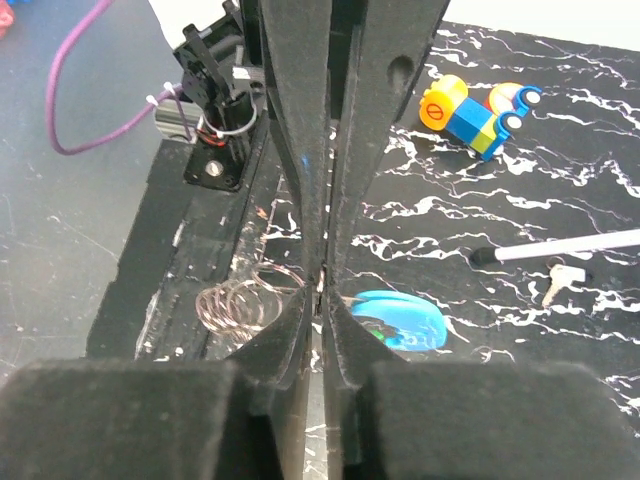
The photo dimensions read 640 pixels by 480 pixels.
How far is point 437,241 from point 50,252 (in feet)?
1.436

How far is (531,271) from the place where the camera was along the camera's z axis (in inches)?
17.44

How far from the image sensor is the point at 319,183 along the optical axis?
131 millimetres

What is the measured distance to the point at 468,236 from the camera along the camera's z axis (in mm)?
456

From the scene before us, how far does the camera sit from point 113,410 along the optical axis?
0.031 meters

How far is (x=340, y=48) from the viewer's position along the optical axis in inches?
4.83

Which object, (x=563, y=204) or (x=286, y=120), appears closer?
(x=286, y=120)

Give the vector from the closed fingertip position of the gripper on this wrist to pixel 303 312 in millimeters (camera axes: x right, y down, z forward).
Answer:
(-4, 1, -30)

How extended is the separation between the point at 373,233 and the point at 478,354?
0.561ft

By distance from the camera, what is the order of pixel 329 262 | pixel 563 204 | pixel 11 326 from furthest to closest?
pixel 563 204 > pixel 11 326 > pixel 329 262

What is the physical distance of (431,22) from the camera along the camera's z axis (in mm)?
107

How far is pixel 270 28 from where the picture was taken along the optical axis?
4.28 inches

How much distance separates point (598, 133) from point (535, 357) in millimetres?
322

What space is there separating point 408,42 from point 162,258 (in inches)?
15.32

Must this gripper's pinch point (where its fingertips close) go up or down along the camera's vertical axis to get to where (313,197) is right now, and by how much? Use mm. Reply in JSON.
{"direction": "up", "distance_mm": 36}

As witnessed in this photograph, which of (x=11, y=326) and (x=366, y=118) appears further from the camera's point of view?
(x=11, y=326)

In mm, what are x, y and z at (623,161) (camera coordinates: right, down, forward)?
(392, -107, 502)

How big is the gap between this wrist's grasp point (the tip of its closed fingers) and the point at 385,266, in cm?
30.0

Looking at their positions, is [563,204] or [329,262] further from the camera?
[563,204]

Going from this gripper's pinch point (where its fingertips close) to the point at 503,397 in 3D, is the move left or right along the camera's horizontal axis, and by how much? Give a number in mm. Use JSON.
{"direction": "right", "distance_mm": 16}

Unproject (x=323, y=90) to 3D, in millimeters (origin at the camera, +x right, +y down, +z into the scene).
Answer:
(1, -46, 118)

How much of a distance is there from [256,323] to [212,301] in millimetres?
54

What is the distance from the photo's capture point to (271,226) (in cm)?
45.3

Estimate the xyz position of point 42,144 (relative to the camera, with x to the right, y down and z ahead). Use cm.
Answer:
(-34.8, -12.5, 48.5)

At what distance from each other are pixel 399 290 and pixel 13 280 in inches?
16.57

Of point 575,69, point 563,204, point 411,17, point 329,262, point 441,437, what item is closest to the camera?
point 441,437

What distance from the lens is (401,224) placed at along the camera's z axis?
45.9 cm
